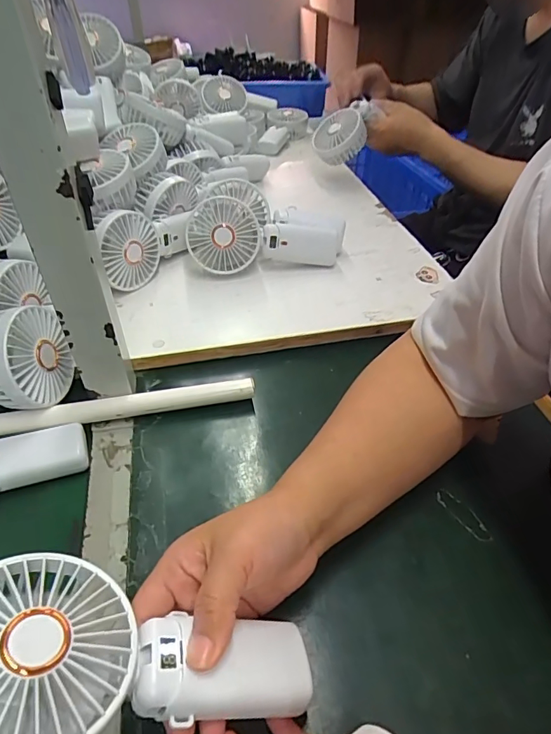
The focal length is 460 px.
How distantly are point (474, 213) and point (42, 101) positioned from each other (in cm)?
85.9

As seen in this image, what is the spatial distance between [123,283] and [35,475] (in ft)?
0.785

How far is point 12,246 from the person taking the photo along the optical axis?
458 mm

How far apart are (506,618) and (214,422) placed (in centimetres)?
26.8

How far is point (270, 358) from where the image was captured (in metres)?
0.491

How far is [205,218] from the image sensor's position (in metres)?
0.540

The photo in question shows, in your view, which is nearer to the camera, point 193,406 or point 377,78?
point 193,406

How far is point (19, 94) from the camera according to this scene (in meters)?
0.253

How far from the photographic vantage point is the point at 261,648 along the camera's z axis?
0.248 m

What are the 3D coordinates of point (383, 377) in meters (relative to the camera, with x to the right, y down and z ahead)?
(0.087, 0.008, 0.370)

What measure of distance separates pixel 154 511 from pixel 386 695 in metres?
0.196

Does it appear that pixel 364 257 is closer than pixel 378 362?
No

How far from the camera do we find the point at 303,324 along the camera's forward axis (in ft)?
1.616

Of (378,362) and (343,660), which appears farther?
(378,362)

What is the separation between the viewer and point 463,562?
334 mm

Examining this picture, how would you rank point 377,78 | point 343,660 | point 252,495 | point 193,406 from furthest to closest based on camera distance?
point 377,78 > point 193,406 > point 252,495 > point 343,660

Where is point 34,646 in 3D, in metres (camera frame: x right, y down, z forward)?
(-0.102, 0.118, 0.195)

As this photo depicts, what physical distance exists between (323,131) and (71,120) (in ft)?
1.441

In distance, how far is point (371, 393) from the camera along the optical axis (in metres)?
0.358

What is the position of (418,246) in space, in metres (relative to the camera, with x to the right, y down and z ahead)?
(0.195, -0.164, 0.626)

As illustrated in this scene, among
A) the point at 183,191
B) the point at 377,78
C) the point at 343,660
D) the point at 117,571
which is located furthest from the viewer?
the point at 377,78

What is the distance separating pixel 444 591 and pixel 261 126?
3.095 ft

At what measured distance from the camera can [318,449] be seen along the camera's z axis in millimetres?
323
